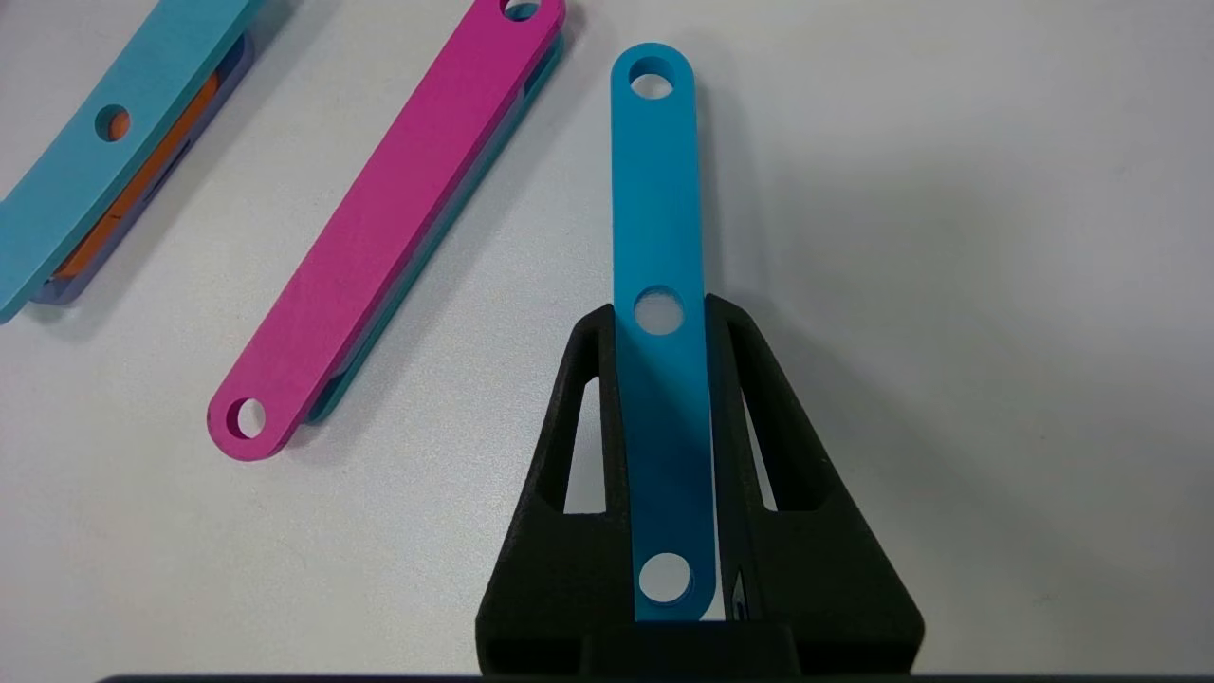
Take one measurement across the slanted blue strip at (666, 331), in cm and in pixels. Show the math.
Real span ≈ 1.8 cm
Endpoints: (616, 334), (705, 330)
Span in pixels = sqrt((705 - 616)^2 + (334 - 330)^2) = 89 px
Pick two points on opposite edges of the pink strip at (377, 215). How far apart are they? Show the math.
Real span ≈ 2.0 cm
Endpoints: (346, 195), (419, 243)
Span in pixels = sqrt((419 - 346)^2 + (243 - 195)^2) = 87 px
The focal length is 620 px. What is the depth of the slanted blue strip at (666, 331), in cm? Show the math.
Depth = focal length * real span / span in pixels = 620 * 1.8 / 89 = 12.5 cm
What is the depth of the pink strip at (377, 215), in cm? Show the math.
Depth = focal length * real span / span in pixels = 620 * 2.0 / 87 = 14.3 cm
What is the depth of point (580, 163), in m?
0.148
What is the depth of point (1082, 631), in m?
0.127
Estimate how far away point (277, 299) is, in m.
0.139
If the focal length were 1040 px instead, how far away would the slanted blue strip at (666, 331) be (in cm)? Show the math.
Depth = focal length * real span / span in pixels = 1040 * 1.8 / 89 = 21.0 cm
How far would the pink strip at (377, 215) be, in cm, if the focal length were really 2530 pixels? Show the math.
Depth = focal length * real span / span in pixels = 2530 * 2.0 / 87 = 58.2 cm
